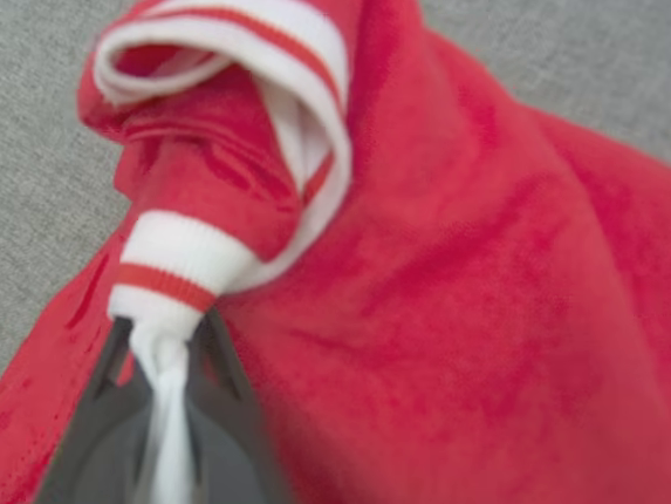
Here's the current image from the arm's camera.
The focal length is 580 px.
(1) Estimate how far from the lens the spot at (25, 448) is. No need to be exact.
Solution: 0.12 m
(2) Need depth of the spot at (4, 336) from the camera. No need to be exact.
Solution: 0.13 m
(3) In terms of distance to the camera, which is greater: the spot at (11, 111) or the spot at (238, 261)?
Solution: The spot at (11, 111)
